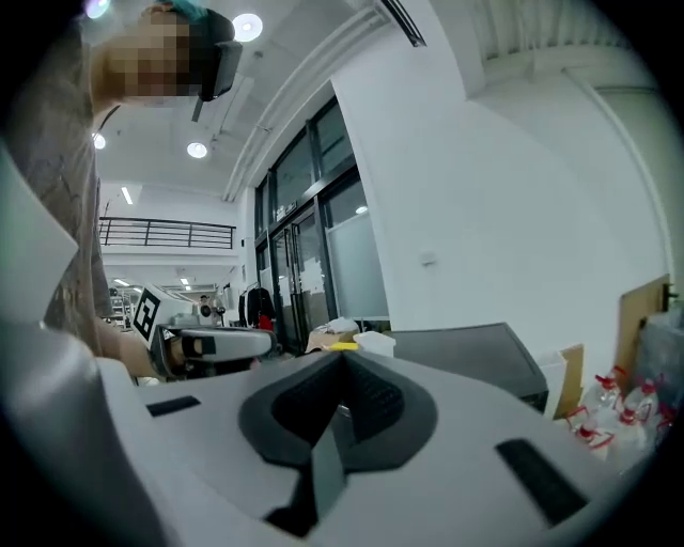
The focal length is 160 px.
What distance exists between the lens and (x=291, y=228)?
2.772m

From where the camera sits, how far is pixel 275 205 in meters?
3.492

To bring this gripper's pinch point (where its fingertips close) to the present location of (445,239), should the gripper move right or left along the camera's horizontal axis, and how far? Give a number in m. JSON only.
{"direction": "right", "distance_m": 0.699}

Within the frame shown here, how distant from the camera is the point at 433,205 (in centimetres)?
97.7

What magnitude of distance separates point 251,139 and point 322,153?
2.132 meters

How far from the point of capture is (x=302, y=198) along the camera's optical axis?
2439mm

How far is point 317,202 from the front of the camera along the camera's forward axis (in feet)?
7.269

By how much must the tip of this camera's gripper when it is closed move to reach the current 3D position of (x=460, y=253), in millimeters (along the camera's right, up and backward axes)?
(769, 164, -777)

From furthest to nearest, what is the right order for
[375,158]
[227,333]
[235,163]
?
[235,163], [375,158], [227,333]

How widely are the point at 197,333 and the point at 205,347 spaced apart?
0.058 feet

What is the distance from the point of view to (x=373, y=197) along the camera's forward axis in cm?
130.6

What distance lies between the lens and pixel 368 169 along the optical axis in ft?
4.346

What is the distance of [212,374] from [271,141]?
440.6 cm

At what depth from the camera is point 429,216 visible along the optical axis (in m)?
1.004

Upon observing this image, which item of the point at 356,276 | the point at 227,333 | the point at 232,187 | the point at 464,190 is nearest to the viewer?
the point at 227,333

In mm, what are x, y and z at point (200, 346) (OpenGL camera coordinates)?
(-150, -81, -131)

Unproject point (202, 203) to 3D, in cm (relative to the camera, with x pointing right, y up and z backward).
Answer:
(-448.5, 221.1, -407.3)

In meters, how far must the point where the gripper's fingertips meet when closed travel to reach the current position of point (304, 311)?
2.621

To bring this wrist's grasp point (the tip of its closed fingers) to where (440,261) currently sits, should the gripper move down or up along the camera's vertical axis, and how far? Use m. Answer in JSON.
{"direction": "up", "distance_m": 0.120}

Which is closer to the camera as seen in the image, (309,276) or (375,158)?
(375,158)

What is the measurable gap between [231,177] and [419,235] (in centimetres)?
533.0

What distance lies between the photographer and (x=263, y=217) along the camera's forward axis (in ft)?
12.846

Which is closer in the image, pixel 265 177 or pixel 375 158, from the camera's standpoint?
pixel 375 158

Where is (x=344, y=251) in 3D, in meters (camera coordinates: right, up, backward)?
(0.056, 0.247, -2.006)

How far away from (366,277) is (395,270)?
1.986ft

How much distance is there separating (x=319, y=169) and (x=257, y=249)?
106.27 inches

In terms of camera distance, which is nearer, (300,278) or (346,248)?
(346,248)
